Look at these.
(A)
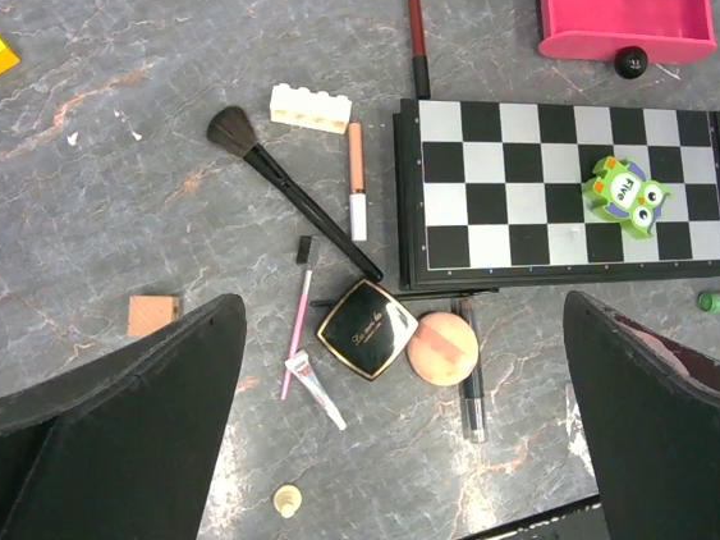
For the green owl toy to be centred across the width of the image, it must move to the left.
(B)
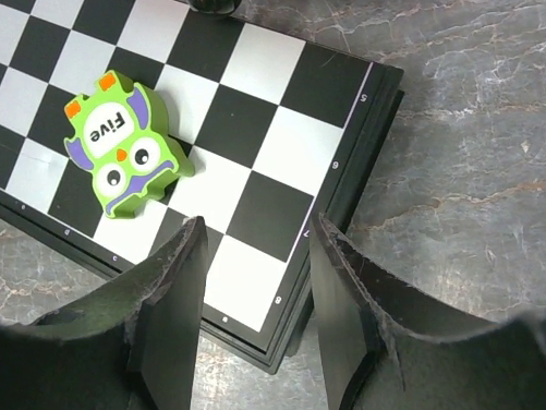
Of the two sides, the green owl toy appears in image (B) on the left.
